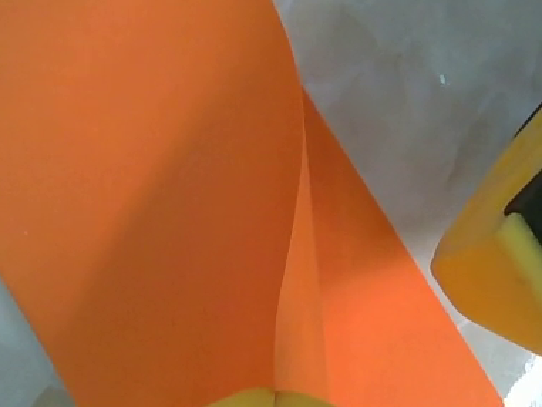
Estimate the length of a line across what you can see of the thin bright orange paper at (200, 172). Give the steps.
True size ≈ 9.2 cm
Opposite edges: (6, 283), (313, 108)
Size in the image = sqrt((313 - 6)^2 + (283 - 108)^2) = 353 px
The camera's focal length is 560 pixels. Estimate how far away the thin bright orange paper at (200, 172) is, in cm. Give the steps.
Distance = focal length * true size / size in the image = 560 * 9.2 / 353 = 14.6 cm
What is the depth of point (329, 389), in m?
0.15
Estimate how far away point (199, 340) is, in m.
0.14
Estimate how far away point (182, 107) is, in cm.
15.0
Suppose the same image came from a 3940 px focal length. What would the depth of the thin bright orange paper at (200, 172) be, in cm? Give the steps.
Distance = focal length * true size / size in the image = 3940 * 9.2 / 353 = 102.7 cm
